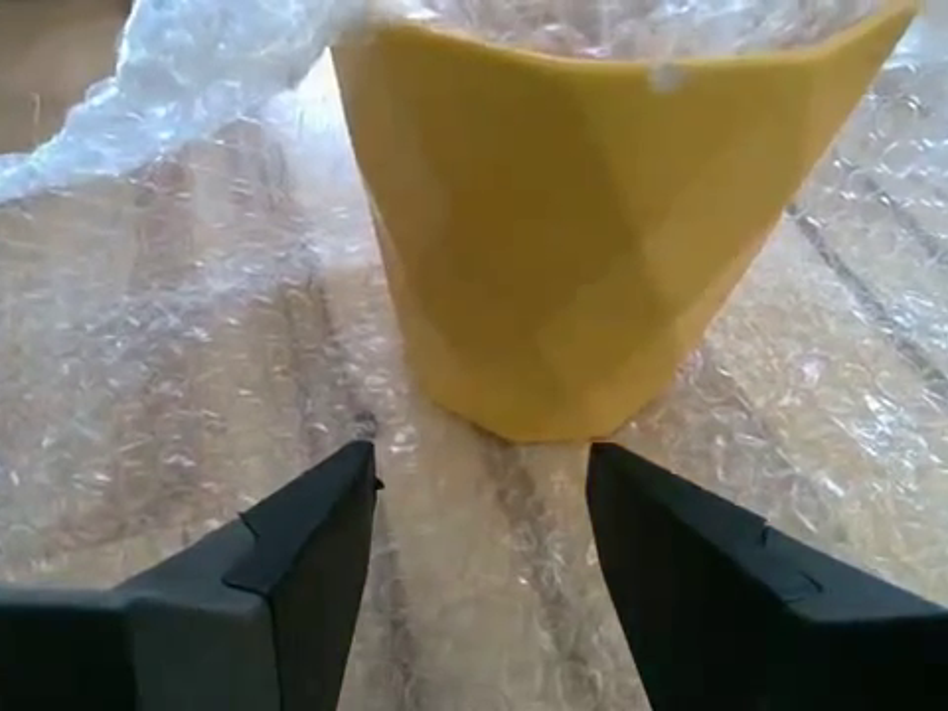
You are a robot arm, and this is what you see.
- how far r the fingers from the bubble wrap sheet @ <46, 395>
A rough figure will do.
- 5 inches
